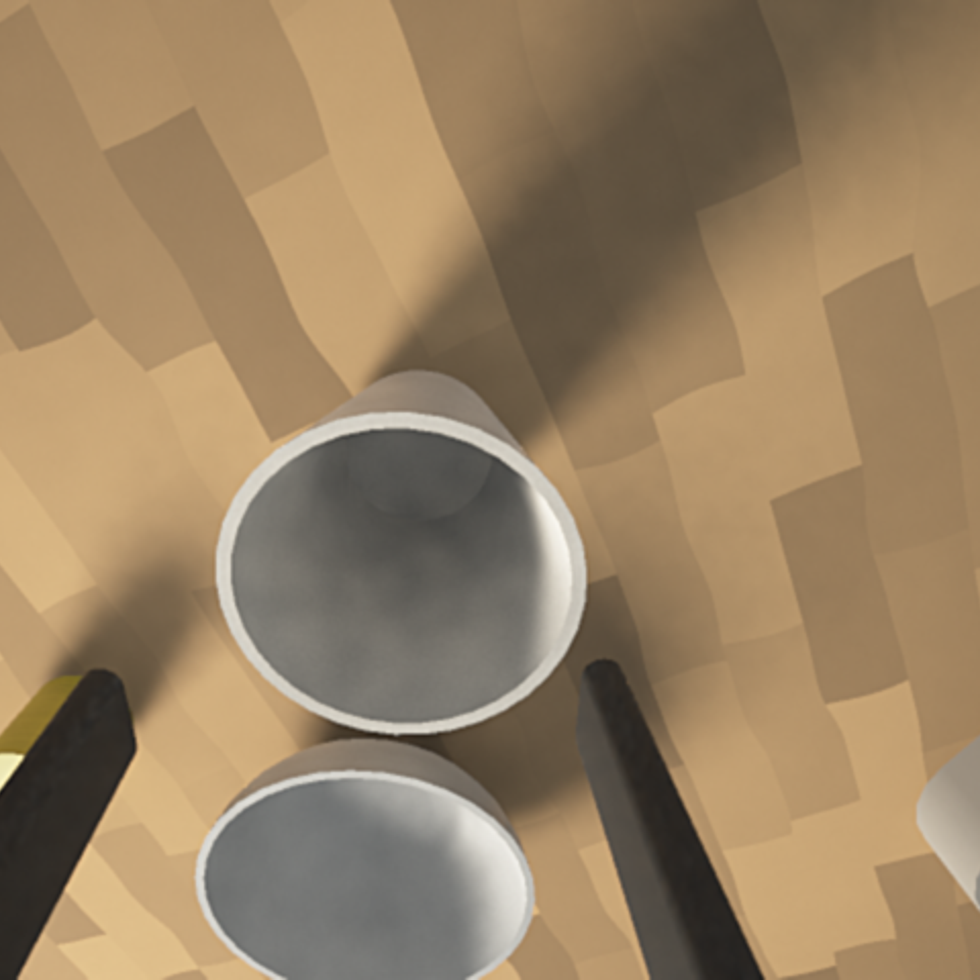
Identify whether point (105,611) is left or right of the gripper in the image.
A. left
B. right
A. left
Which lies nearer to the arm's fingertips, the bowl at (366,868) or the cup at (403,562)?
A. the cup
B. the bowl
A. the cup
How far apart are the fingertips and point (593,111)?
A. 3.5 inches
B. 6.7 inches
B. 6.7 inches
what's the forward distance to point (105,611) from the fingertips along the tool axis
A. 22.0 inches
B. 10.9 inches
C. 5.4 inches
C. 5.4 inches
